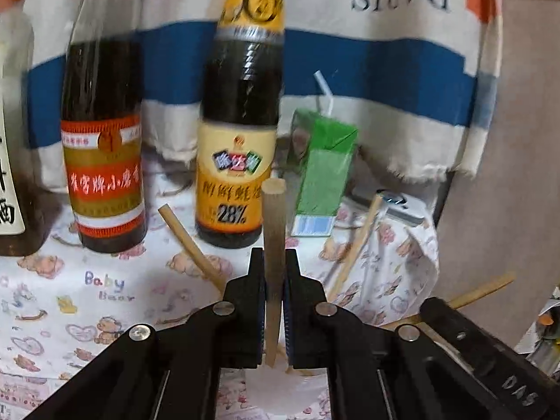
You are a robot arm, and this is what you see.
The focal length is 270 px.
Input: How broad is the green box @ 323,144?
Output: 2.1 inches
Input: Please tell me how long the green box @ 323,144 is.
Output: 4.3 inches
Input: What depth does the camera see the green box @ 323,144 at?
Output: 8.4 inches
